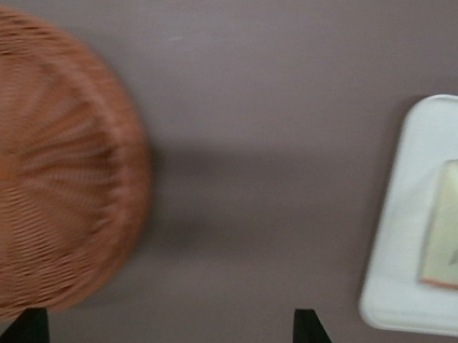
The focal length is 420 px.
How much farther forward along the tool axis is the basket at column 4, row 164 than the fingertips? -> It's 26.3 centimeters.
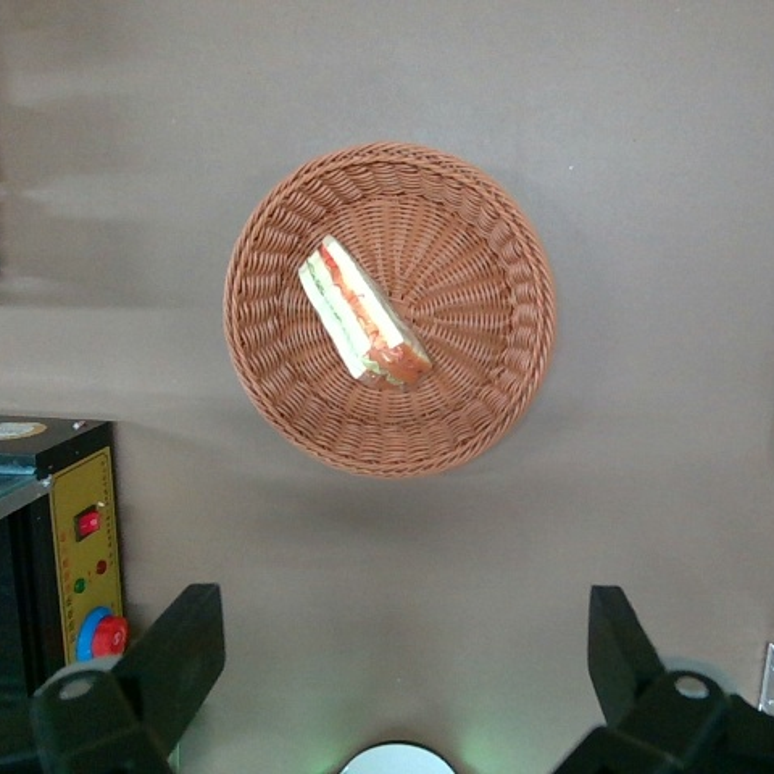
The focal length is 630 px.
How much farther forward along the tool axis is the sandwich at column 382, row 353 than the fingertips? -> It's 33.2 centimeters.
